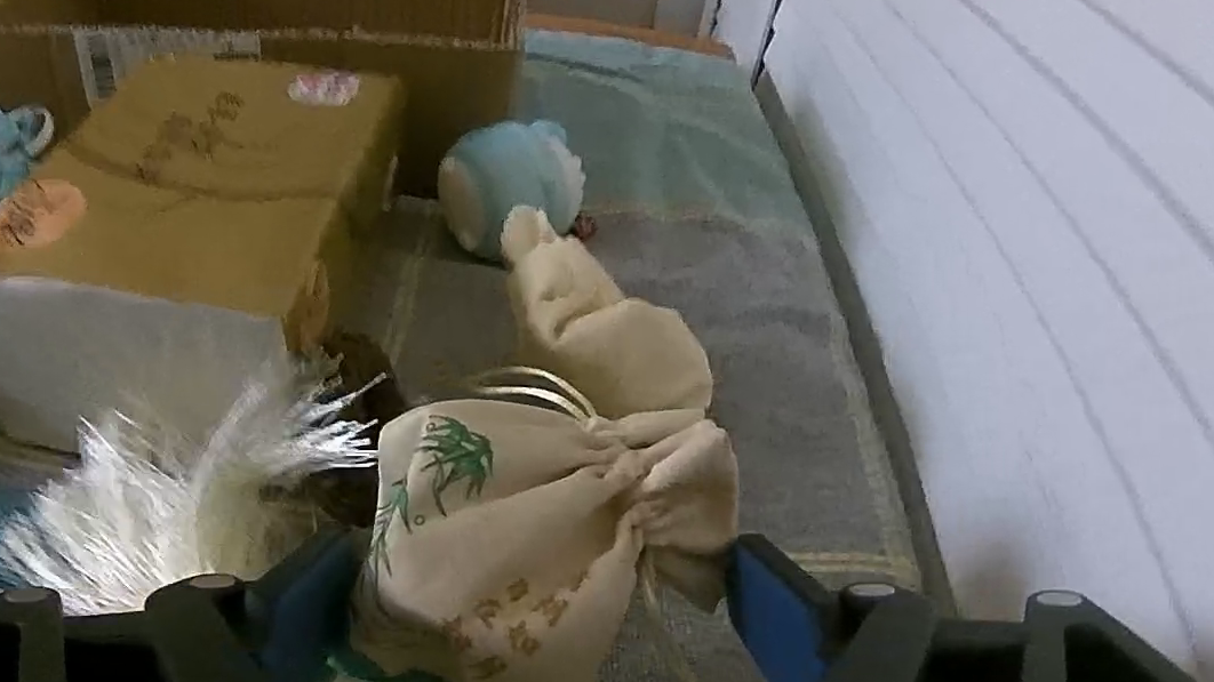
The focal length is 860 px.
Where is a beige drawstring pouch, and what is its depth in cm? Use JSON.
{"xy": [622, 351], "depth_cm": 21.6}
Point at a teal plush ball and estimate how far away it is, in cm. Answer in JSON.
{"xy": [508, 165], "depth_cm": 27.1}
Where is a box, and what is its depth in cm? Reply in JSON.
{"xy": [425, 10], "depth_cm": 39.3}
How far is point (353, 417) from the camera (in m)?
0.19
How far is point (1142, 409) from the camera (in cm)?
15.1
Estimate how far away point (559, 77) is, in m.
0.41
